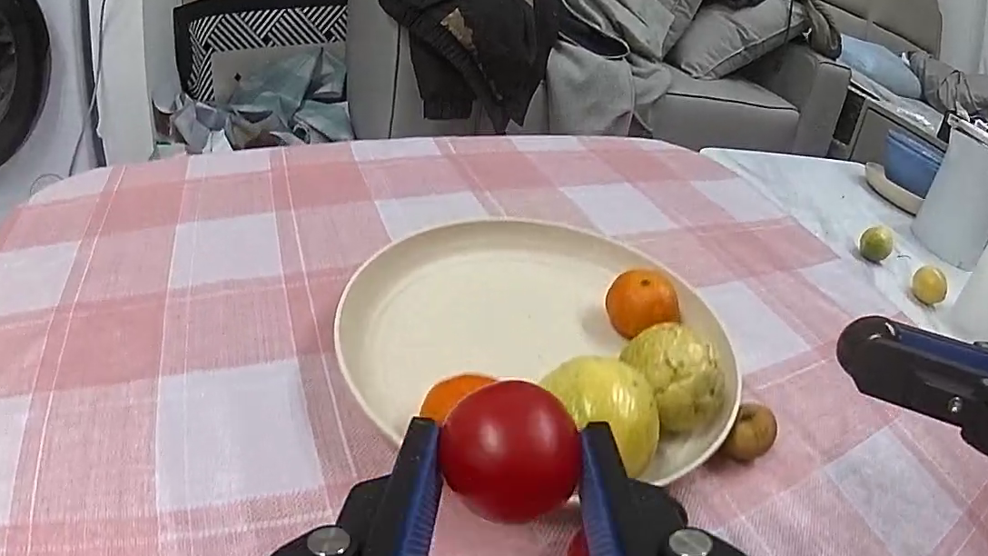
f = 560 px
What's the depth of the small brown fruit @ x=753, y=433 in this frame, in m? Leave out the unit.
0.232
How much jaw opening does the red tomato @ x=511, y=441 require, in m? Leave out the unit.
0.029
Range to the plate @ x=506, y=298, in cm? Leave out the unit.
31.4
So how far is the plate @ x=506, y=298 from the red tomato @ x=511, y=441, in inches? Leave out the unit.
8.2
